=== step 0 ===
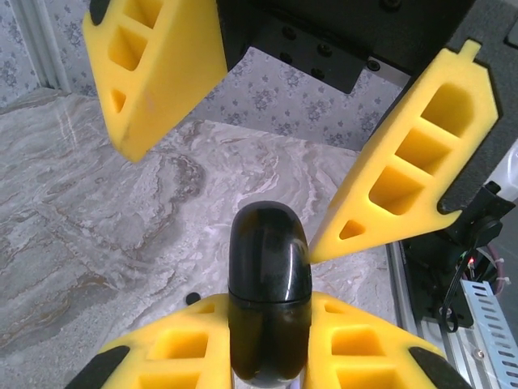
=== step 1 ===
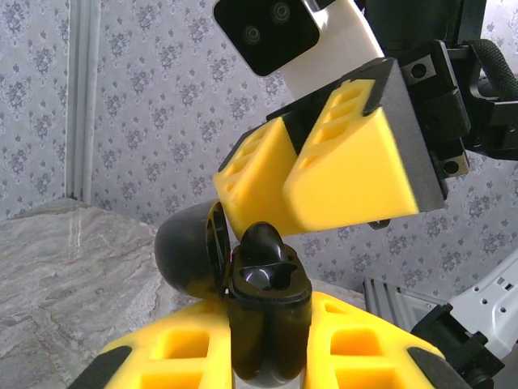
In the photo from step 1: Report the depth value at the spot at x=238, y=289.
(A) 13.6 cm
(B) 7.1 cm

B

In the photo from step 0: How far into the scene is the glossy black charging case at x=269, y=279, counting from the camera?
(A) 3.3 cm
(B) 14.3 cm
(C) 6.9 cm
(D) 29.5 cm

C

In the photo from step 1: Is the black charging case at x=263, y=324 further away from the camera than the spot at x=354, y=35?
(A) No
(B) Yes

A

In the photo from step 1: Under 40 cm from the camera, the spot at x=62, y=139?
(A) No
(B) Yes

A

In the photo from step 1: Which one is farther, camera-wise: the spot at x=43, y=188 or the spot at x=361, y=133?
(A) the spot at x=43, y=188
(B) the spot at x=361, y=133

A

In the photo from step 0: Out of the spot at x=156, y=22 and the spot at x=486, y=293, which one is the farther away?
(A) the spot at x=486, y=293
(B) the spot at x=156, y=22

A

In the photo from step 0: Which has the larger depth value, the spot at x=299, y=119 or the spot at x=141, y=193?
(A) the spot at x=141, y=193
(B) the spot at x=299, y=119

B

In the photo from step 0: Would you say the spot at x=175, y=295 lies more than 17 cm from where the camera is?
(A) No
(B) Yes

B

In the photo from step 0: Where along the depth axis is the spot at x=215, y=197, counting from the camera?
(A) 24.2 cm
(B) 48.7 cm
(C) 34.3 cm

B

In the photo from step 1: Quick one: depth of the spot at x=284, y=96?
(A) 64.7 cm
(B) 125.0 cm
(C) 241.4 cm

A

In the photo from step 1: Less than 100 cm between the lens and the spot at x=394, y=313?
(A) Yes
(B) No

A

